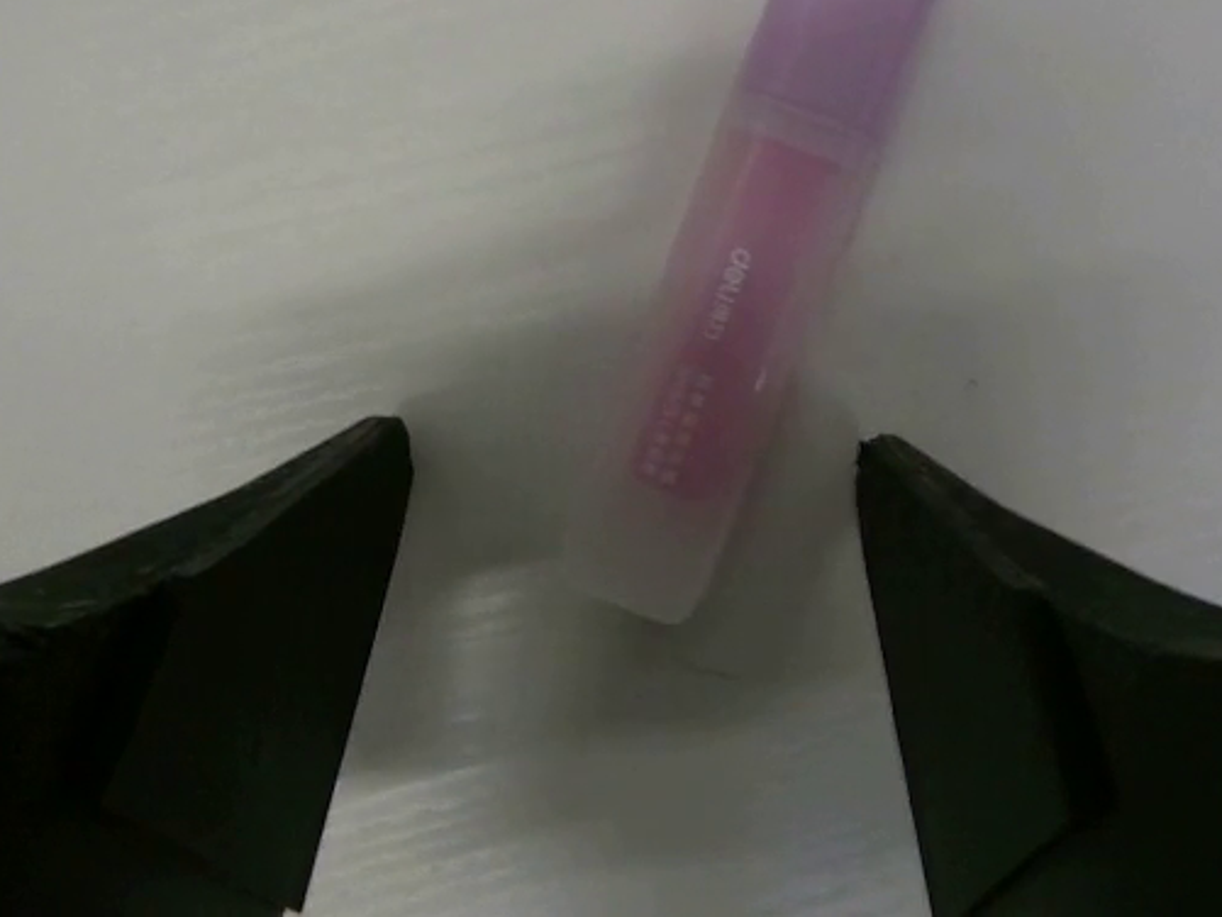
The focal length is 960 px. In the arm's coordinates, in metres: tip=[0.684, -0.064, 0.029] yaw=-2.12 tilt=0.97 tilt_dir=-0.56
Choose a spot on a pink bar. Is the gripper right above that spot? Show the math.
Pink bar: at (764, 271)
Where the gripper would land: (627, 447)
Error right in the picture: about 0.021 m
Error up in the picture: about 0.028 m
Picture right, in the arm's axes = (cos(yaw), sin(yaw)) = (cos(-2.12), sin(-2.12)) = (-0.522, -0.853)
Picture up, in the arm's axes = (-sin(yaw), cos(yaw)) = (0.853, -0.522)
Move = error right * picture right + error up * picture up = 0.021 * (-0.522, -0.853) + 0.028 * (0.853, -0.522) = (0.013, -0.033) m
New position = tip + move = (0.684, -0.064) + (0.013, -0.033) = (0.697, -0.097) m
Length of the move = sqrt(0.013^2 + (-0.033)^2) = 0.035 m
Lined up (within 0.02 m)? 0.035 >= 0.02, so no
